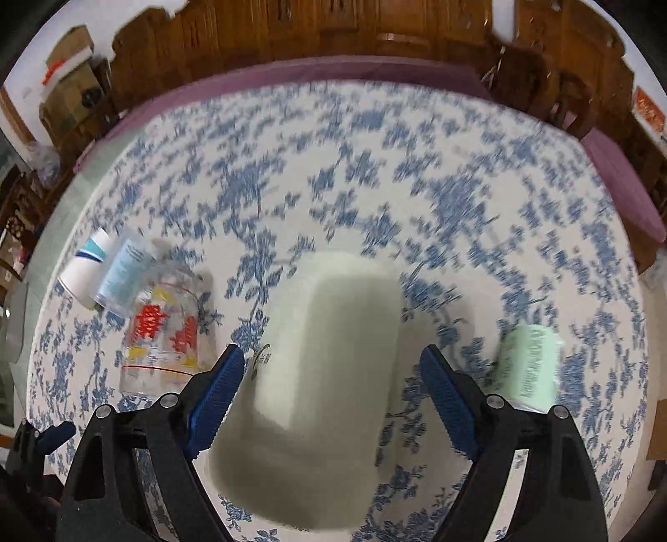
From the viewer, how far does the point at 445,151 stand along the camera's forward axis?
0.257 metres

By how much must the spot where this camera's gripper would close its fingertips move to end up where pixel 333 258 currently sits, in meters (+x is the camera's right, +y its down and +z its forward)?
(0.000, -0.055, 0.073)

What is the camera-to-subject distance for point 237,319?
0.647ft

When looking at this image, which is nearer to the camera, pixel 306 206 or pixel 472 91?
pixel 306 206

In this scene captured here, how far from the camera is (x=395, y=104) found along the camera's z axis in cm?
31.3

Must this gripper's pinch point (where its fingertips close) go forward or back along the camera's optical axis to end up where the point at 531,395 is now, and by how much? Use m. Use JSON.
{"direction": "back", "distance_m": 0.030}

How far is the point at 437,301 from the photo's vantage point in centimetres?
18.6

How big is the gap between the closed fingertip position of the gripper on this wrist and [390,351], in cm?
5.8

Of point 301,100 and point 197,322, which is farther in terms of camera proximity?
point 301,100

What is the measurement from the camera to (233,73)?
791mm

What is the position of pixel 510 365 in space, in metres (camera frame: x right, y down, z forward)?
(0.111, 0.053, 0.126)

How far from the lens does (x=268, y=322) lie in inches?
7.44

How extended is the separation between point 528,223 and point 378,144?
19.2 centimetres

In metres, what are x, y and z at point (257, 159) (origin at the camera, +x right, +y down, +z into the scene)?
(-0.091, -0.149, 0.282)

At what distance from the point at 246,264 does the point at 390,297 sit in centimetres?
12.6

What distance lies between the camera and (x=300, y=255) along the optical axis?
0.215m

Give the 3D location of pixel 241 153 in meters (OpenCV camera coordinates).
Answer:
(-0.120, -0.169, 0.294)

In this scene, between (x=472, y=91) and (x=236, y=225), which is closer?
(x=236, y=225)

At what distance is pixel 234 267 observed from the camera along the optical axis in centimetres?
21.9

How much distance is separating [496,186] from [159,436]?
328mm

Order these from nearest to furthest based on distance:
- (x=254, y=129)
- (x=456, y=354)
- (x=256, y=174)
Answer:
1. (x=456, y=354)
2. (x=256, y=174)
3. (x=254, y=129)

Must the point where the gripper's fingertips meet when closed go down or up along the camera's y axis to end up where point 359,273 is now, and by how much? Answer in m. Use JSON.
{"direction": "up", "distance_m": 0.042}

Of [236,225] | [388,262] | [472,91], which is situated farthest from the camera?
[472,91]

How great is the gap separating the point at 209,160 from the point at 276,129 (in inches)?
4.06

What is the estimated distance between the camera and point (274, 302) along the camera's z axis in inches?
7.87

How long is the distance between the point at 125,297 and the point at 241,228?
0.455 ft

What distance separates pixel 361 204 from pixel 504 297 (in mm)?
153
